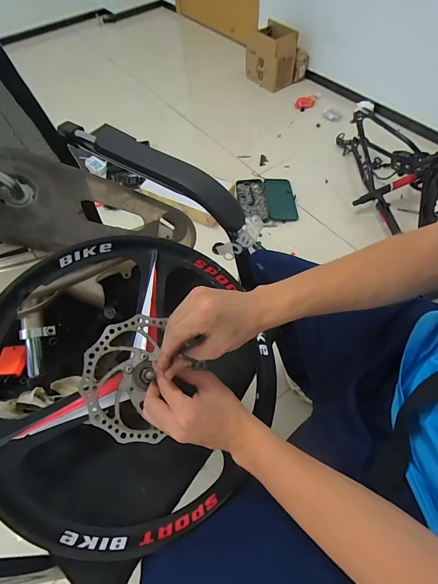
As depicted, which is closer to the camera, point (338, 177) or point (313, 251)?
point (313, 251)

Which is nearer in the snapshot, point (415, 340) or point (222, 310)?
point (222, 310)

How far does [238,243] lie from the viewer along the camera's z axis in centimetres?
49.8

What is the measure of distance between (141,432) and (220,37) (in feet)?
8.636

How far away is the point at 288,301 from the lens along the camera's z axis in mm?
350

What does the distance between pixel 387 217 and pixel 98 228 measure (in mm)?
1124

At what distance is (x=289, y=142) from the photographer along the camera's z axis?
1576 mm

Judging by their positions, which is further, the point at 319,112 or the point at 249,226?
the point at 319,112

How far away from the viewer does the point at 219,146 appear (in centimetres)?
156.0

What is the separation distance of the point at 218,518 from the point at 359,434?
21.5 cm

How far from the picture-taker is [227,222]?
46.6 centimetres

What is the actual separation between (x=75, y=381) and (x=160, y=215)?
311 mm

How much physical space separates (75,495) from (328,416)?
35.6 cm

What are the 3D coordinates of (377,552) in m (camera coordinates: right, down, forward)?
(0.127, 0.207, 0.249)

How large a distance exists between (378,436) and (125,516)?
1.144ft

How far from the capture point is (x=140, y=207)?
1.760 ft

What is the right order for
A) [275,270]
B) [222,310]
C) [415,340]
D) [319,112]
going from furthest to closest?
[319,112], [275,270], [415,340], [222,310]

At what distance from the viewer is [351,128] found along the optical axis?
1.492 metres

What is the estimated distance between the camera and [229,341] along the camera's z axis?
1.087ft

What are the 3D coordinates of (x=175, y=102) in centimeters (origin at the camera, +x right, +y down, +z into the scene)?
(-24.4, -106.2, 174.5)

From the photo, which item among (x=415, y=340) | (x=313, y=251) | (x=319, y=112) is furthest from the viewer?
(x=319, y=112)

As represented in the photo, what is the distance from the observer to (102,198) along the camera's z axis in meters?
0.510

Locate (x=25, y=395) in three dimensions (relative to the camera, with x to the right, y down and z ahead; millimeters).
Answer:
(-256, 137, 414)
